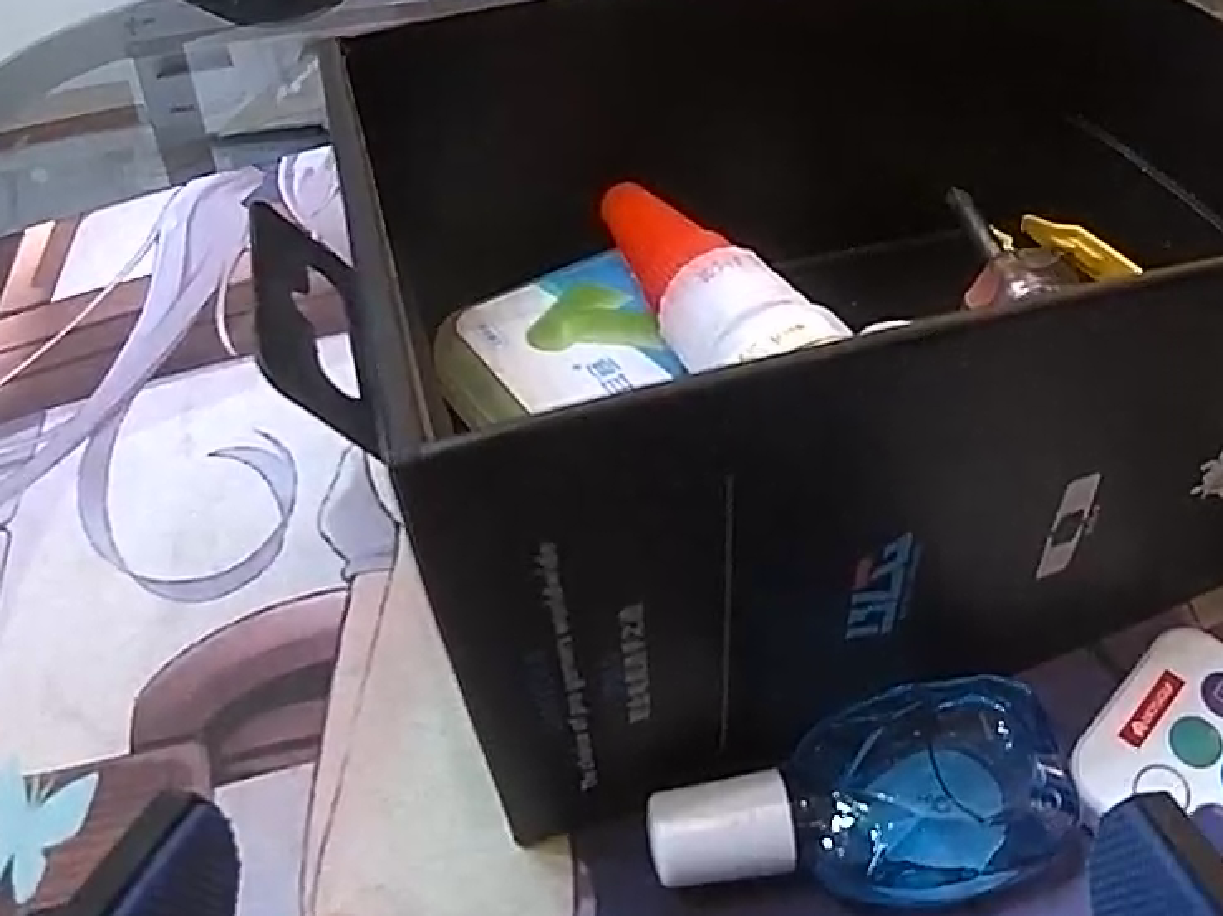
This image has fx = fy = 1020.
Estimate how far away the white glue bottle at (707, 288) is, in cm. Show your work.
Actual size ≈ 2.0 cm
Edges: (665, 343), (739, 247)
Size in pixels = sqrt((739 - 665)^2 + (343 - 247)^2) = 121 px
Depth = focal length * actual size / size in pixels = 1020 * 2.0 / 121 = 16.9 cm
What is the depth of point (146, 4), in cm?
47.0
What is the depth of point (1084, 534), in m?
0.132
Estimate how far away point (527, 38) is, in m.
0.173
